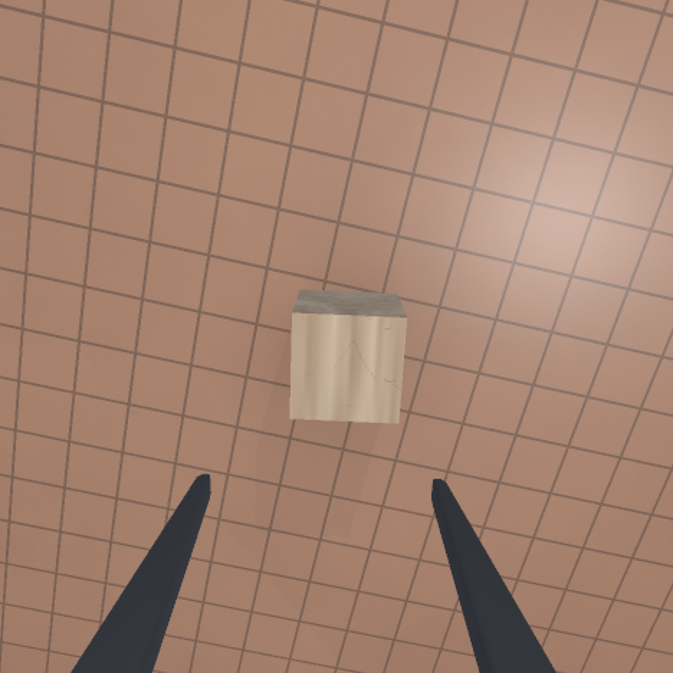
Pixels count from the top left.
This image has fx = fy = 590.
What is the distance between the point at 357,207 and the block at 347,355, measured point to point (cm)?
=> My estimate is 5.3 cm.
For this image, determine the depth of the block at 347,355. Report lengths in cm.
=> 17.6 cm.
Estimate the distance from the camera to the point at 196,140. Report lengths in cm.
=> Approximately 19.1 cm.
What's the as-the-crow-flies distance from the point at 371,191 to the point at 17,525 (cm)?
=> Looks like 18.9 cm.
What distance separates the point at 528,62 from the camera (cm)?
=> Roughly 18.4 cm from the viewpoint.
